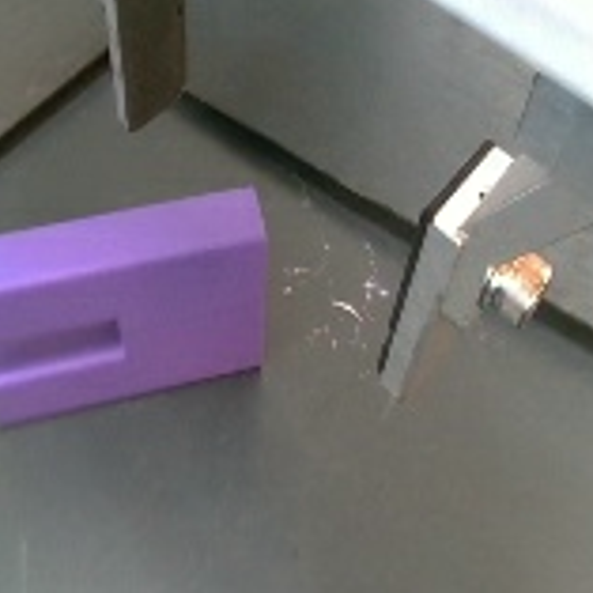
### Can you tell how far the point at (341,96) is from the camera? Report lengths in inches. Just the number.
10.8

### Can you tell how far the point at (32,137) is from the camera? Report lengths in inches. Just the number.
11.4

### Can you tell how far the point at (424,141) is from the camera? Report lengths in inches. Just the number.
10.2

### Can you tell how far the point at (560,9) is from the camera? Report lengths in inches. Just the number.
2.6

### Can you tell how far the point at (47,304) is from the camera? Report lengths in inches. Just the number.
6.9

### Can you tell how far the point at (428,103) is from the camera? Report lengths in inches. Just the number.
10.2

